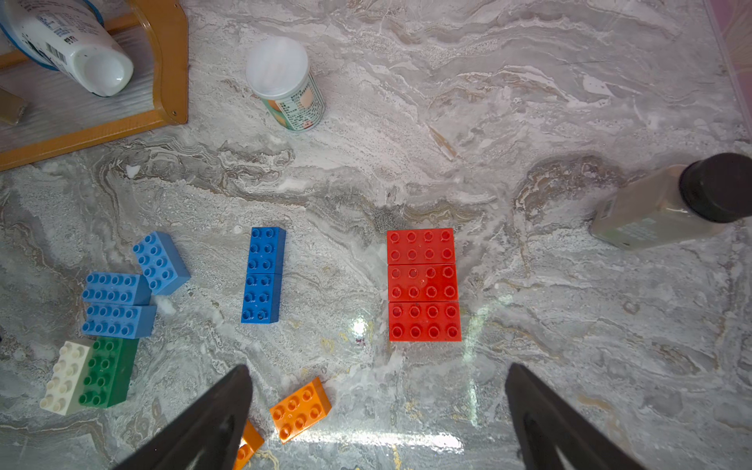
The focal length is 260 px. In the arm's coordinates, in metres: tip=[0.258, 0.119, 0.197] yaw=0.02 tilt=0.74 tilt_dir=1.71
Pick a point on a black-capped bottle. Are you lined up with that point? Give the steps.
Black-capped bottle: pixel (666, 206)
Where the gripper would land if lowered straight down: (395, 339)
Gap right in the picture ≈ 0.202 m
Gap up in the picture ≈ 0.092 m
Picture right, in the arm's axes = (cos(yaw), sin(yaw)) = (cos(0.02), sin(0.02)) = (1.000, 0.020)
Picture up, in the arm's axes = (-sin(yaw), cos(yaw)) = (-0.020, 1.000)
Move = gap right * picture right + gap up * picture up = 0.202 * (1.000, 0.020) + 0.092 * (-0.020, 1.000) = (0.200, 0.096) m
Target = tip + move = (0.258, 0.119) + (0.200, 0.096) = (0.458, 0.215) m
Distance to move = sqrt(0.200^2 + 0.096^2) = 0.222 m
Lined up (within 0.02 m)? 0.222 >= 0.02, so no
